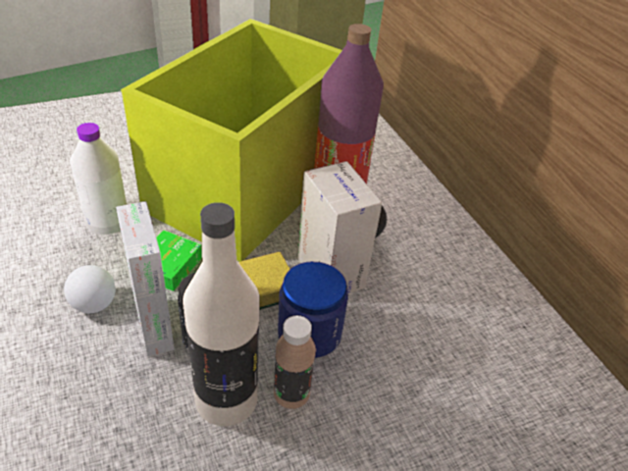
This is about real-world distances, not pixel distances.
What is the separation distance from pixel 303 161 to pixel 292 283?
272 mm

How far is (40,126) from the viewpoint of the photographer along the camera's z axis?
1.121 meters

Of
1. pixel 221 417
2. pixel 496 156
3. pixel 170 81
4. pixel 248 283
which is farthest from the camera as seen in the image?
pixel 496 156

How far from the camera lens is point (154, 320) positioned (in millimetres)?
729

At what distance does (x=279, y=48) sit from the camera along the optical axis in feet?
3.290

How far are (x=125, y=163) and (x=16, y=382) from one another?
1.473 feet

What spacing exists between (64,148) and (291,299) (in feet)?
1.955

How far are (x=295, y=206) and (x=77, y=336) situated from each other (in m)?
0.394

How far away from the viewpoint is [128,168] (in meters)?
1.049

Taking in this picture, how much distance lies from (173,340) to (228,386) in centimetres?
17.1

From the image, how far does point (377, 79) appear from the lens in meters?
0.837

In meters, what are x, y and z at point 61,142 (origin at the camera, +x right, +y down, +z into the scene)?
(-0.458, -0.168, 1.089)

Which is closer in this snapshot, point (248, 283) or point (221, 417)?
point (248, 283)

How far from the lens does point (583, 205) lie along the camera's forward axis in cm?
94.3

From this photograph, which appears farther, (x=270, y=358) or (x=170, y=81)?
(x=170, y=81)

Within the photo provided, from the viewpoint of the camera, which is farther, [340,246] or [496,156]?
[496,156]

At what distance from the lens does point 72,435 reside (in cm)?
68.7

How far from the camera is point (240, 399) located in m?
0.681

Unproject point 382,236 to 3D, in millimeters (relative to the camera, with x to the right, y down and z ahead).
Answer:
(110, 2, 968)

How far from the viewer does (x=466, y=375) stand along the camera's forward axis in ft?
2.579

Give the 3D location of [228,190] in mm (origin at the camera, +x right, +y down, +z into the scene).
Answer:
(-118, -61, 822)

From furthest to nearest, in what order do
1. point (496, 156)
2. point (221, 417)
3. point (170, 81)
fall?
point (496, 156) > point (170, 81) > point (221, 417)

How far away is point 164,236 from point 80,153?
0.165 m
